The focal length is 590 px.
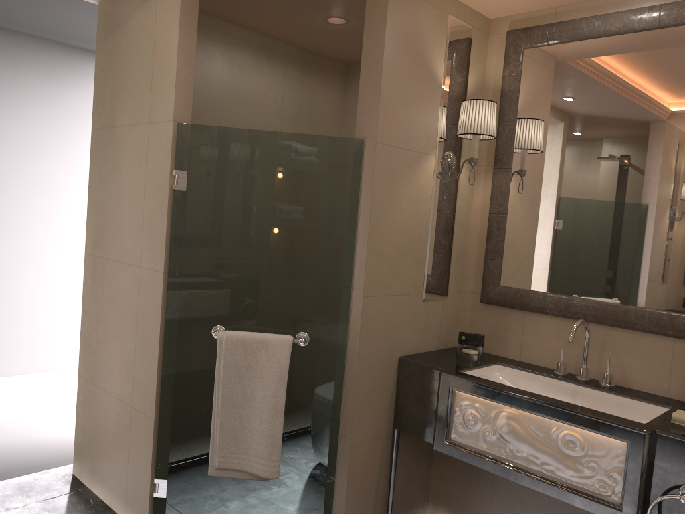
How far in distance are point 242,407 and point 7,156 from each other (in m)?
3.27

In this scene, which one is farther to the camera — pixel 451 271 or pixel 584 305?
pixel 451 271

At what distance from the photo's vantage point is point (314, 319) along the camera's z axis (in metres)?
5.63

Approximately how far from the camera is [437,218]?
2.78m

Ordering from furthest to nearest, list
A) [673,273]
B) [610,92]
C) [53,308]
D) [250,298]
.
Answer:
[250,298], [53,308], [610,92], [673,273]

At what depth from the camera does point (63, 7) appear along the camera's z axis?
3.78 metres

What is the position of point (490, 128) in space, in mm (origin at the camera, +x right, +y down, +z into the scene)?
(652, -567, 2623)

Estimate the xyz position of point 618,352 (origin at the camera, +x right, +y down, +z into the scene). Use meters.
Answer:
(1.16, 0.40, 2.50)

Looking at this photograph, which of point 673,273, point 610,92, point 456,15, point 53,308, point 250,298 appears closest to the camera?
point 673,273

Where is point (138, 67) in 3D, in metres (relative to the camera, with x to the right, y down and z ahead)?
(-0.91, -0.85, 2.66)

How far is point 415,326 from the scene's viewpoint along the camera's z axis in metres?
2.76

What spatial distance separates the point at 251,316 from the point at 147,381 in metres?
3.03

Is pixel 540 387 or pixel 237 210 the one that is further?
pixel 237 210

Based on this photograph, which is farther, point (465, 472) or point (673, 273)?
point (465, 472)

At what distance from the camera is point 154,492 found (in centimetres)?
255

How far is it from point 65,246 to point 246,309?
1.66 m

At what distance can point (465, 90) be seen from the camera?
2840mm

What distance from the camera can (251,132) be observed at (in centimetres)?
592

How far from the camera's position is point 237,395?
2451 mm

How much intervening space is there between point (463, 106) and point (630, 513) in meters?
1.72

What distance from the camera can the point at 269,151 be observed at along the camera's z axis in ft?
19.4

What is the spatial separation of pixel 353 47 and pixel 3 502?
3057 mm

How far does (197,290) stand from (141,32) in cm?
329
